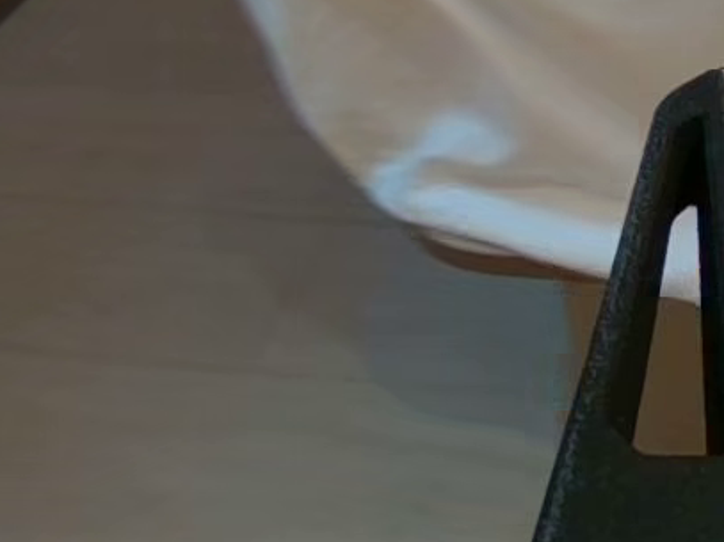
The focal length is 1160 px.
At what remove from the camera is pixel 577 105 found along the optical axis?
0.595 metres

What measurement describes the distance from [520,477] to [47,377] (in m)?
0.432

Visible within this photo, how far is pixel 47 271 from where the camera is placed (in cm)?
118.4

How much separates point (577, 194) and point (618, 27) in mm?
103

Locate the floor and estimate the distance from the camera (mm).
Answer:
(36,356), 1110 mm

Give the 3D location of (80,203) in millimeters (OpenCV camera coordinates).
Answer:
(-266, -71, 1246)

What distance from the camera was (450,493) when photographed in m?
0.909

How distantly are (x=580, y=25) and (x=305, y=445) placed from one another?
504 mm

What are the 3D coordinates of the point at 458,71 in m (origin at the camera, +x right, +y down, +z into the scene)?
(0.053, -0.105, 0.612)

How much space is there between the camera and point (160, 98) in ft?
4.423

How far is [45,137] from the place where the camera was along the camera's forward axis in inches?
52.52

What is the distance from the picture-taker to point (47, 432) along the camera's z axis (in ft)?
3.443

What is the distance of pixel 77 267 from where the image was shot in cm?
117.9

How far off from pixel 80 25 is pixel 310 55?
0.886m

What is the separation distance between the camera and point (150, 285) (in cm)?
114.3
